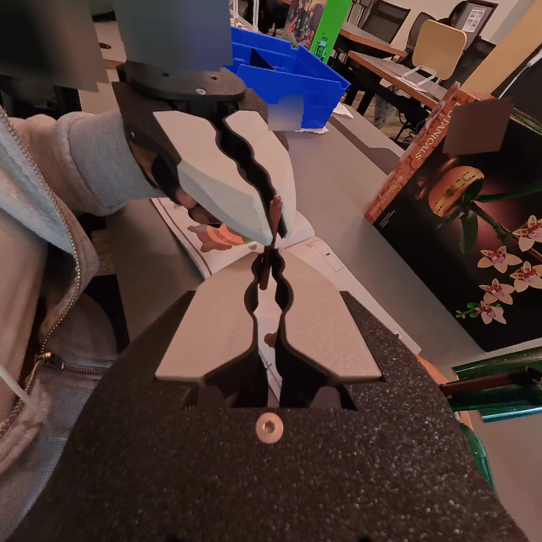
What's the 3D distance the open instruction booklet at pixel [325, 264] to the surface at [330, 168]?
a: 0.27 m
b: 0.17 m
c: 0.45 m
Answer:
a: 0.27 m
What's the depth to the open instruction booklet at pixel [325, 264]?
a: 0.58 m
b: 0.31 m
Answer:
b: 0.31 m
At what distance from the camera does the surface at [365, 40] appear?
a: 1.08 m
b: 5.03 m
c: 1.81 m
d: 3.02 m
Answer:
c: 1.81 m
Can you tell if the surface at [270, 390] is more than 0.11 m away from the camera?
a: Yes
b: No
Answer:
a: Yes
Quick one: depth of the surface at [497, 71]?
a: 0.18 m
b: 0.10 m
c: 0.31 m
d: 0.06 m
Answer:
c: 0.31 m
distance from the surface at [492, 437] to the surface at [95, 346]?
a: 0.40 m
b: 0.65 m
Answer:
a: 0.40 m
